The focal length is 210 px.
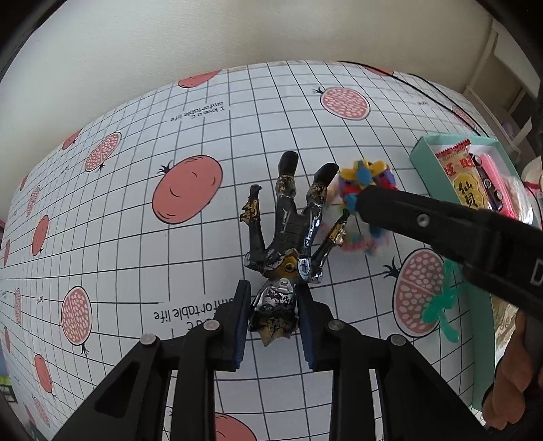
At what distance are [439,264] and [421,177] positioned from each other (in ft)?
0.276

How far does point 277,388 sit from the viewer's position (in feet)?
0.365

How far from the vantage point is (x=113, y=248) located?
0.152 m

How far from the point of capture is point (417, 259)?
0.134 m

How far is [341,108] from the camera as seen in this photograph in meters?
0.192

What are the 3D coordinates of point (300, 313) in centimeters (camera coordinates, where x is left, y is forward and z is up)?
(-1.4, 9.5, -3.9)

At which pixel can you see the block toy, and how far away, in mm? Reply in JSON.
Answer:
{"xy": [363, 176], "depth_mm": 106}

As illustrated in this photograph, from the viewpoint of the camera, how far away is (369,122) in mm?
184

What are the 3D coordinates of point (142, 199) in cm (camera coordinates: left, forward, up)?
(12.0, 16.6, 3.1)

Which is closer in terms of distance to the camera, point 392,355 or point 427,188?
point 392,355

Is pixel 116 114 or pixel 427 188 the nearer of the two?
pixel 427 188

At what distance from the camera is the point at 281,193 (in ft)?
0.357

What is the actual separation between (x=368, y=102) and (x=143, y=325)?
325 millimetres

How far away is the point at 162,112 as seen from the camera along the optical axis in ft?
0.695

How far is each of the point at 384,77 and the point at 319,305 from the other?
34.5 cm

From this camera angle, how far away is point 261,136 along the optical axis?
0.593 ft

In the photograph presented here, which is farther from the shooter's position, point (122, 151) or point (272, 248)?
point (122, 151)

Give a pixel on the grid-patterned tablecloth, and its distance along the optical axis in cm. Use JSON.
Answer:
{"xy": [136, 244], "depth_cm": 15.1}

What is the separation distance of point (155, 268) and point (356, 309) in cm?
15.1
